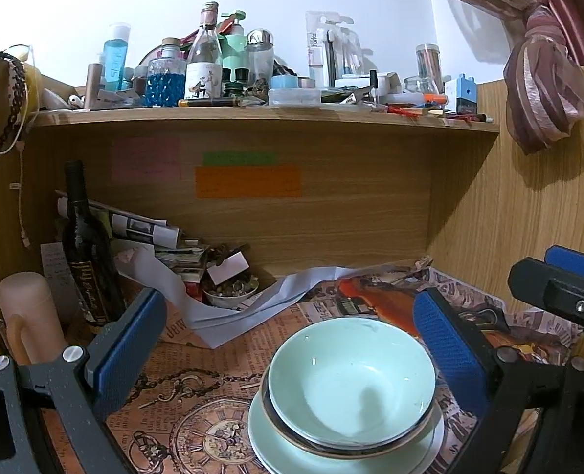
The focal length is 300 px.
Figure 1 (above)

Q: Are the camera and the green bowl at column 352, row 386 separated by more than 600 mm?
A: no
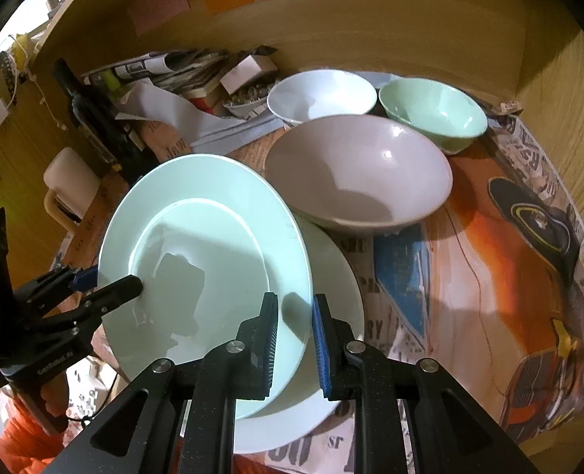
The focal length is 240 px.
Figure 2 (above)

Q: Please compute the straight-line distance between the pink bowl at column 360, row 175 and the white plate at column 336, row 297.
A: 140 mm
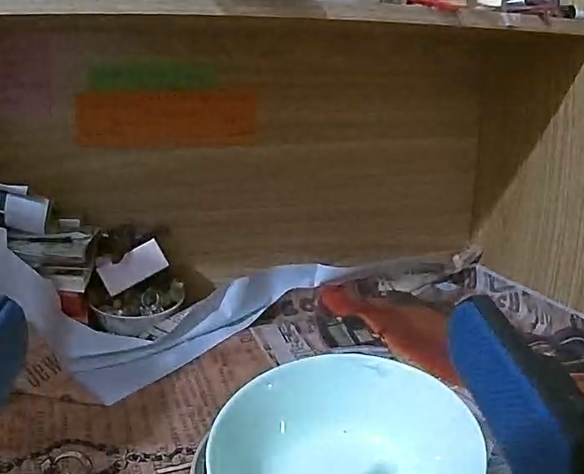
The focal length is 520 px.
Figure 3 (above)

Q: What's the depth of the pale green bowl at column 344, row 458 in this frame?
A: 298 mm
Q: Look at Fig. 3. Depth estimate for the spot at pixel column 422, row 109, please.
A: 654 mm
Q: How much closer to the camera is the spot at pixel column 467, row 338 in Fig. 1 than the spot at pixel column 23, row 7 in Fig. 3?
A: 220 mm
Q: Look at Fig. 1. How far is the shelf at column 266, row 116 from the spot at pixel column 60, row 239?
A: 387 mm
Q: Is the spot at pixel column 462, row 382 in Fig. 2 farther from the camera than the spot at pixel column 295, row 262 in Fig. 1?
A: no
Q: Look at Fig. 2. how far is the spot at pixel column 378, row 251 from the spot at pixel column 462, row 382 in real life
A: 127 mm
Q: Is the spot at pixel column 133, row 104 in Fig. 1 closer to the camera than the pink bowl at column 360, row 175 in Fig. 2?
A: no
